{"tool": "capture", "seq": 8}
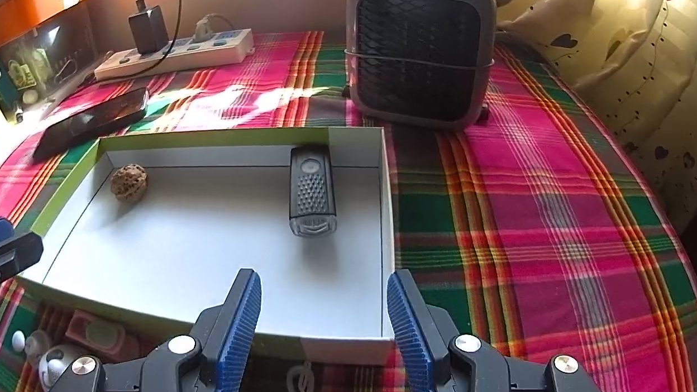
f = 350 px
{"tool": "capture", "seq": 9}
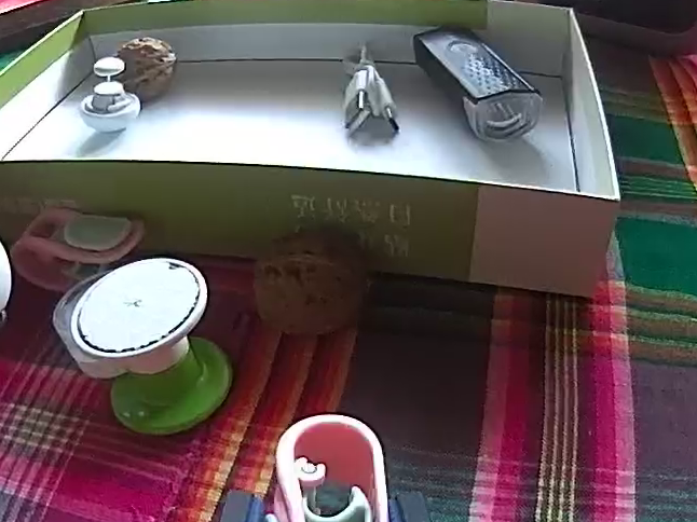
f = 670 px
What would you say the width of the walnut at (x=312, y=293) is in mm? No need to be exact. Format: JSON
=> {"result_mm": 30}
